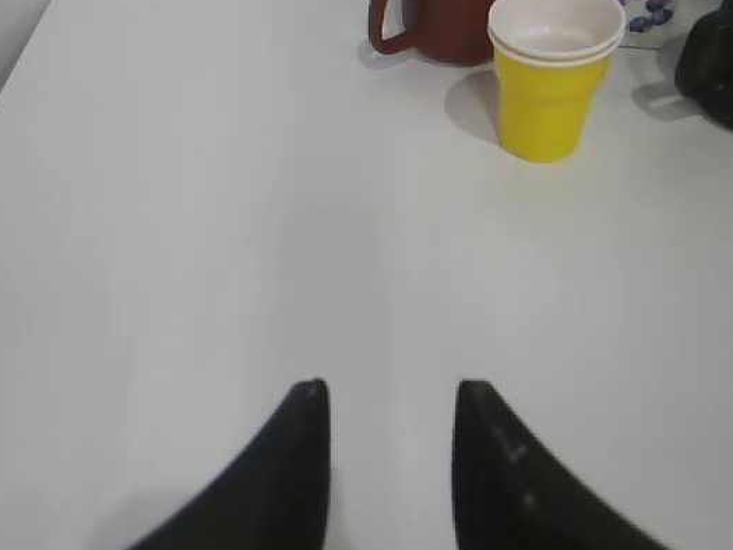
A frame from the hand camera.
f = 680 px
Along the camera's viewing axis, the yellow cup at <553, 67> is 35.6 cm out.
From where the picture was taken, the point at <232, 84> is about 48.0 cm away.
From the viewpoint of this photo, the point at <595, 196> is 38.8 cm away.
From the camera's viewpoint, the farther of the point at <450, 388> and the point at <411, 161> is the point at <411, 161>.
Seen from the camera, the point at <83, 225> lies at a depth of 40.1 cm.
